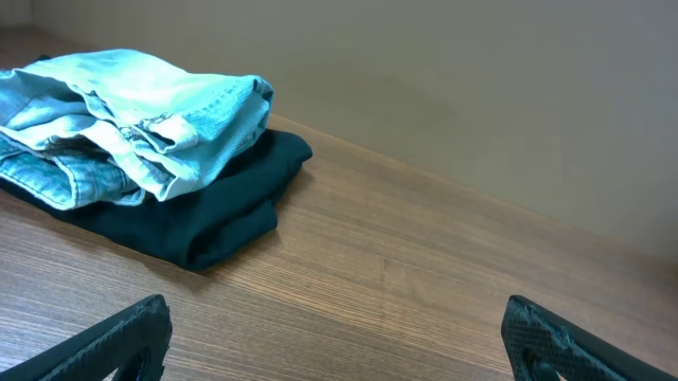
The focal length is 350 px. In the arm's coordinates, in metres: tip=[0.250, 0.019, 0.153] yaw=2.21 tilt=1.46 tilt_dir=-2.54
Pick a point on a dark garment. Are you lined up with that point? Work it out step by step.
Dark garment: at (189, 229)
Where the gripper would land, going straight down: below the image
Offset right in the image ≈ -0.079 m
Offset up in the image ≈ 0.147 m
Image right, in the arm's axes = (cos(yaw), sin(yaw)) = (cos(2.21), sin(2.21)) = (-0.597, 0.803)
Image up, in the arm's axes = (-sin(yaw), cos(yaw)) = (-0.803, -0.597)
Move = offset right * image right + offset up * image up = -0.079 * (-0.597, 0.803) + 0.147 * (-0.803, -0.597) = (-0.071, -0.151) m
Target = tip + move = (0.250, 0.019) + (-0.071, -0.151) = (0.179, -0.132) m
Length of the move = sqrt((-0.071)^2 + (-0.151)^2) = 0.167 m
Lined up (within 0.02 m)? 0.167 >= 0.02, so no
